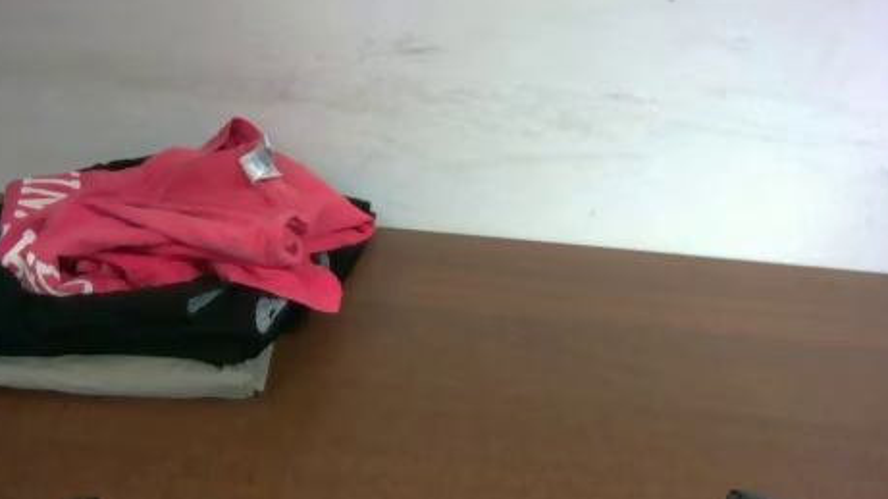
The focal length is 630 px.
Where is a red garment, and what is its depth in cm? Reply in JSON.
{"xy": [168, 220], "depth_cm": 40.0}
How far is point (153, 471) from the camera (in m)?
0.332
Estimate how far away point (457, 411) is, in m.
0.395
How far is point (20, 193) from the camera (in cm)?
46.6
